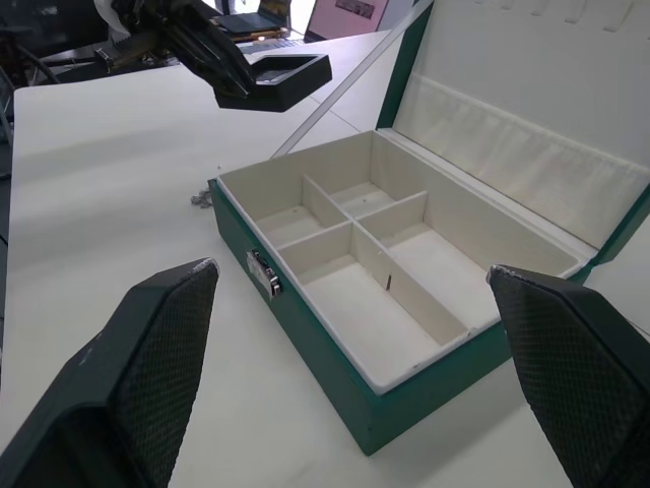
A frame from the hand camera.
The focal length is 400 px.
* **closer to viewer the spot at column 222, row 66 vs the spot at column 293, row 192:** the spot at column 222, row 66
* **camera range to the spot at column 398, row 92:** 15 in
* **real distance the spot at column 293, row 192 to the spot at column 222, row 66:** 5 in
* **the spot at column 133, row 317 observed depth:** 3 in
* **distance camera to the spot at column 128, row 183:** 17 in
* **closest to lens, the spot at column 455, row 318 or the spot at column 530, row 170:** the spot at column 455, row 318
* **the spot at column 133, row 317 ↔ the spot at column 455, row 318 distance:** 8 in
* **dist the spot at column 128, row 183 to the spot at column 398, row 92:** 12 in
